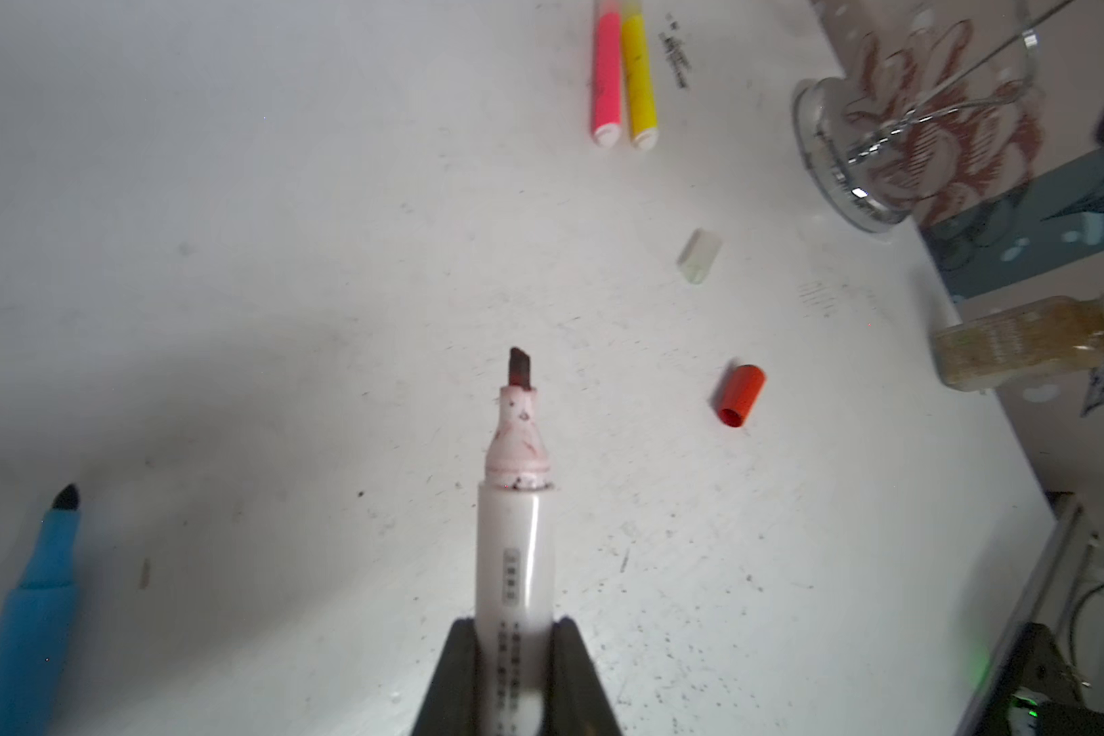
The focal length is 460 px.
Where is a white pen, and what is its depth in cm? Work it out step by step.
Position in the image: (515, 539)
Opposite edges: (476, 571), (553, 572)
Size in pixels = √((553 − 476)² + (572 − 571)²) = 77 px
Physical size ≈ 1.4 cm
Depth = focal length × physical size ÷ size in pixels = 460 × 1.4 ÷ 77 = 8.4 cm
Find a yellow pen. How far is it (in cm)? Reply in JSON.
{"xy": [632, 17], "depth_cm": 32.7}
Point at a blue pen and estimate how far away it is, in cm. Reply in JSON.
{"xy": [23, 671], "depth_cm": 11.9}
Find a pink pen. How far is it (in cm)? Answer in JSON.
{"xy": [605, 124], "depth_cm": 28.0}
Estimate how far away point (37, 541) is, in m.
0.129
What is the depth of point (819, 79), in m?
0.467
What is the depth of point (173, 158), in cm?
17.7
